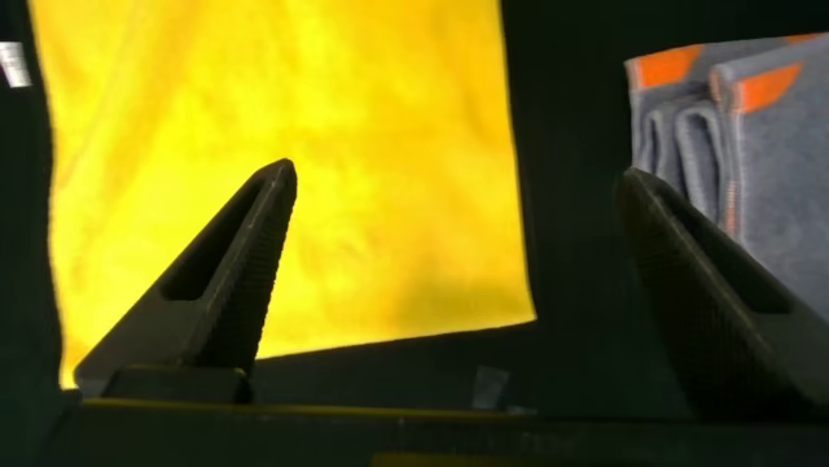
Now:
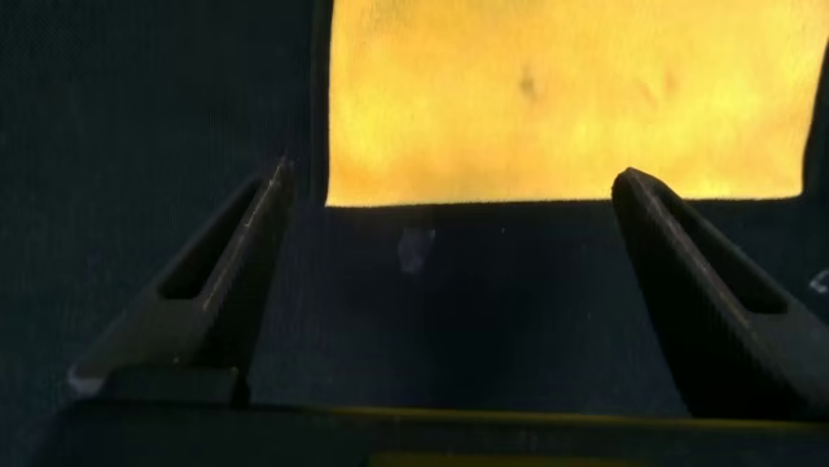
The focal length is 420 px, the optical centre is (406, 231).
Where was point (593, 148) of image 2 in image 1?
[318, 308]
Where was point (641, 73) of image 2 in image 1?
[352, 234]
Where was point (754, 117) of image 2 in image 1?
[484, 252]
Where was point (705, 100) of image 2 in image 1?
[426, 246]
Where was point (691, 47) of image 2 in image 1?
[397, 203]
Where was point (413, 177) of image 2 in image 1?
hidden
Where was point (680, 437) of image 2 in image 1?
on the gripper
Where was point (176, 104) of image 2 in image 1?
out of view
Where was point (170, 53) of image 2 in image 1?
out of view
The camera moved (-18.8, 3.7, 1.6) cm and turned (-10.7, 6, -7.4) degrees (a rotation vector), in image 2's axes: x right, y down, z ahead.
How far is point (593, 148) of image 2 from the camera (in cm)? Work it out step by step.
Match in image 1: (318, 308)
Lens distortion: small
With the camera's turn undone = (318, 308) rotated by (10.7, -6, 7.4) degrees = (268, 215)
Parallax in x = 268 − 593 = -325 px
Pixels from centre = 268 − 406 = -138 px
Depth = (focal length × move right − pixels from centre × move ahead) / parallax = (420 × (-18.8) − (-138) × 1.6) / (-325) = (-7896 − (-220.8)) / (-325) = -7675.2 / (-325) = 23.6 cm
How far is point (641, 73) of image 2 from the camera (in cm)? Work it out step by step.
Match in image 1: (352, 234)
Lens distortion: small
With the camera's turn undone = (352, 234) rotated by (10.7, -6, 7.4) degrees = (310, 144)
Parallax in x = 310 − 641 = -331 px
Pixels from centre = 310 − 406 = -96 px
Depth = (focal length × move right − pixels from centre × move ahead) / parallax = (420 × (-18.8) − (-96) × 1.6) / (-331) = (-7896 − (-153.6)) / (-331) = -7742.4 / (-331) = 23.4 cm
